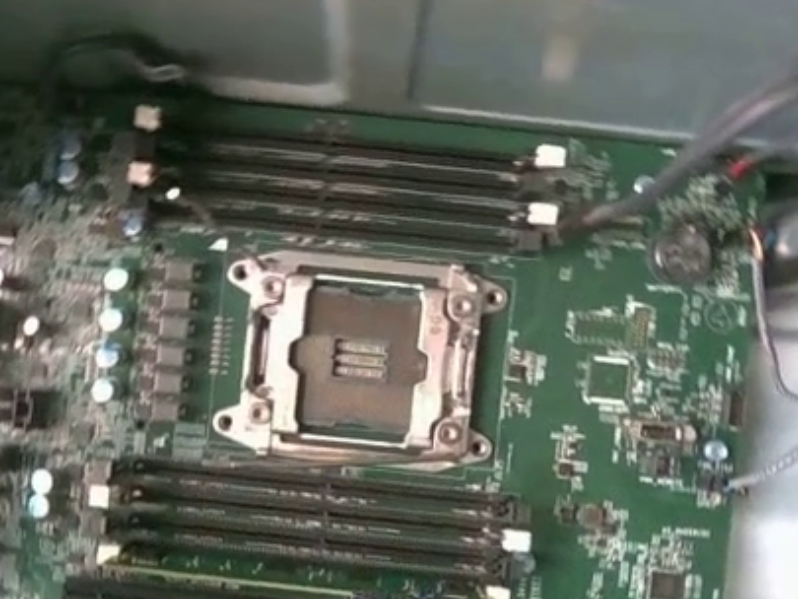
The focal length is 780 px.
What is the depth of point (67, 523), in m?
0.29
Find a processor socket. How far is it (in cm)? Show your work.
Pixel: (363, 343)
Endpoints: (245, 351), (475, 372)
Size in pixels = sqrt((475 - 245)**2 + (372 - 351)**2) = 231 px
Real size ~ 8.4 cm
Depth = focal length * real size / size in pixels = 780 * 8.4 / 231 = 28.4 cm
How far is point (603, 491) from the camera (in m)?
0.29
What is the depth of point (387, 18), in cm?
21.5
